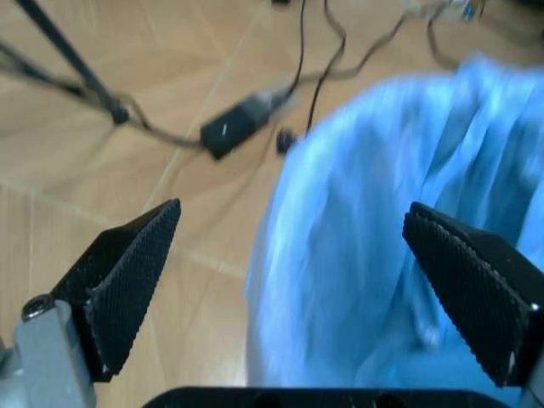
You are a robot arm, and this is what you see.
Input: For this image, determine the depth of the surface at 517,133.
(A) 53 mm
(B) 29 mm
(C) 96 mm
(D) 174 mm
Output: D
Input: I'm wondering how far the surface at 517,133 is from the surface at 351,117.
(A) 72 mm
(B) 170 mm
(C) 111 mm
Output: C
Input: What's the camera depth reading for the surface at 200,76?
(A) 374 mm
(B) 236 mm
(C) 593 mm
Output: C
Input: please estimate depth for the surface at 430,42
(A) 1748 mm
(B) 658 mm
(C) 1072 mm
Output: B
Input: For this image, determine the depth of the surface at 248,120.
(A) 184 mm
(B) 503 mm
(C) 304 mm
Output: B
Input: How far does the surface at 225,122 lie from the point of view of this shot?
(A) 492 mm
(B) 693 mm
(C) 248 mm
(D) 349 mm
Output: A
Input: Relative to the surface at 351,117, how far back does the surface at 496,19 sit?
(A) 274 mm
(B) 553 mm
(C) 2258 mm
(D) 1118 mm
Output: B
